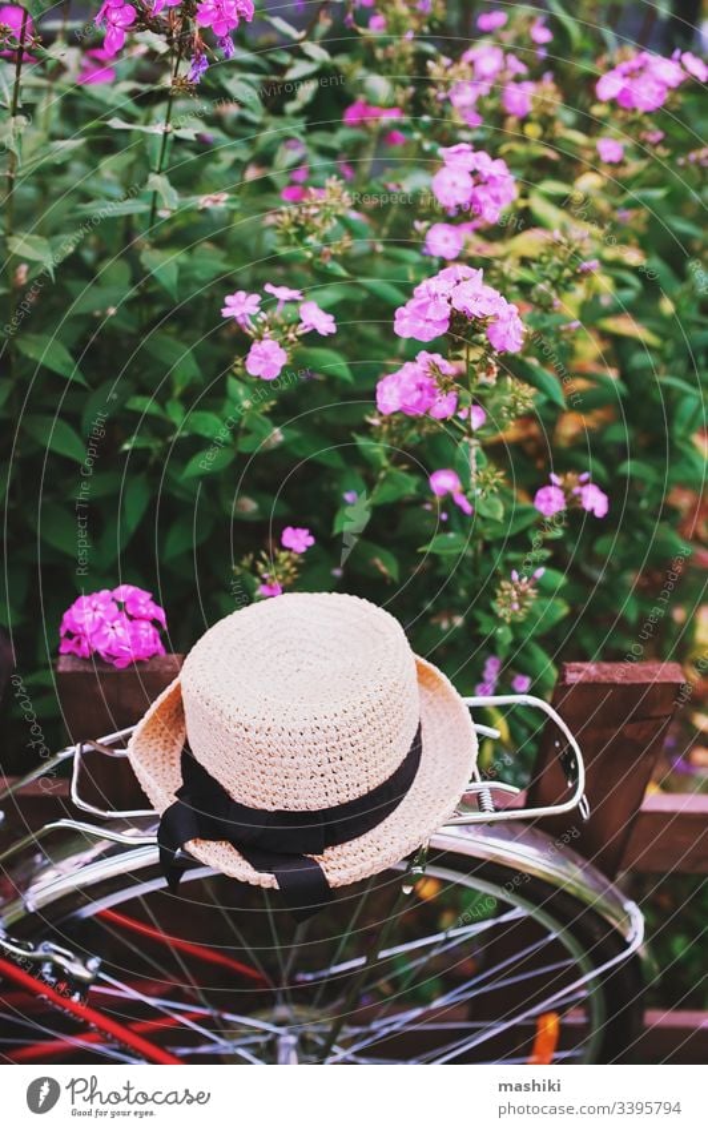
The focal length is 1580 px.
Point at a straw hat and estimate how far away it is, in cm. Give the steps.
Pixel: (312, 730)
Endpoints: (149, 708), (474, 751)
Apparent span = sqrt((474 - 149)**2 + (751 - 708)**2) = 328 px
True span ~ 27.7 cm
Depth = focal length * true span / apparent span = 1580 * 27.7 / 328 = 133.4 cm
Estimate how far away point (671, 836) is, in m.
1.675
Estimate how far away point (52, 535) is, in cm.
169.9
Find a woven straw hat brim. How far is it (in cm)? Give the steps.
Pixel: (367, 847)
Endpoints: (144, 788), (466, 783)
Apparent span = sqrt((466 - 144)**2 + (788 - 783)**2) = 322 px
True span ~ 28.3 cm
Depth = focal length * true span / apparent span = 1580 * 28.3 / 322 = 138.9 cm
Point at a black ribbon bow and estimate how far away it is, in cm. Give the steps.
Pixel: (274, 828)
Endpoints: (157, 836), (397, 807)
Apparent span = sqrt((397 - 157)**2 + (836 - 807)**2) = 242 px
True span ~ 20.1 cm
Depth = focal length * true span / apparent span = 1580 * 20.1 / 242 = 131.2 cm
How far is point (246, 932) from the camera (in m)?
1.935
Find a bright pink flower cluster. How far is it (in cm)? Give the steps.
Pixel: (461, 301)
Endpoints: (399, 306), (519, 317)
Apparent span = sqrt((519 - 399)**2 + (317 - 306)**2) = 121 px
True span ~ 10.5 cm
Depth = focal length * true span / apparent span = 1580 * 10.5 / 121 = 137.1 cm
